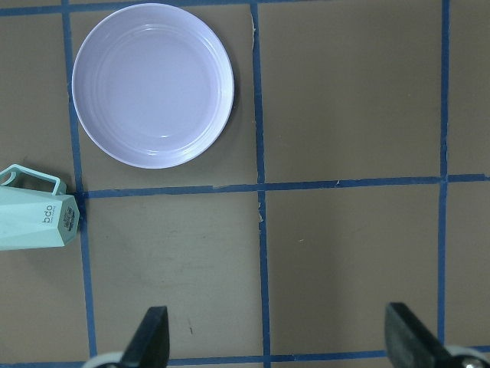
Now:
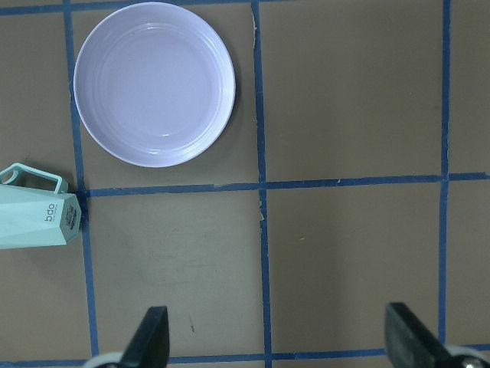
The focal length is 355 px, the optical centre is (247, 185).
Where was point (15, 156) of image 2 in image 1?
[13, 157]
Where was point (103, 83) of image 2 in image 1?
[102, 85]
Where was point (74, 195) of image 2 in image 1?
[72, 197]
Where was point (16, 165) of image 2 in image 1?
[14, 166]
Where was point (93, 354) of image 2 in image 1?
[90, 355]
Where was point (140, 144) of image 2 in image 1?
[139, 145]
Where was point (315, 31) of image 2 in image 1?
[314, 32]
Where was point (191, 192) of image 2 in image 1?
[190, 194]
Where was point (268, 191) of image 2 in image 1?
[267, 192]
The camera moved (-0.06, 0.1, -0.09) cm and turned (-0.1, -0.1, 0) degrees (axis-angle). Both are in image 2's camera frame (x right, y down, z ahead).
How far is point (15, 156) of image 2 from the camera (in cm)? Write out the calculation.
Match in image 1: (13, 157)
Lens distortion: small
With the camera's turn undone = (13, 157) rotated by (0.1, 0.1, 0) degrees = (14, 156)
Disparity in x = 14 - 15 = -1 px, too small to triangulate
Depth ≈ 47.4 cm
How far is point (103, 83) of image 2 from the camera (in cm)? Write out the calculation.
Match in image 1: (102, 85)
Lens distortion: small
With the camera's turn undone = (102, 85) rotated by (0.1, 0.1, 0) degrees = (103, 84)
Disparity in y = 84 - 83 = 1 px, too small to triangulate
Depth ≈ 45.4 cm
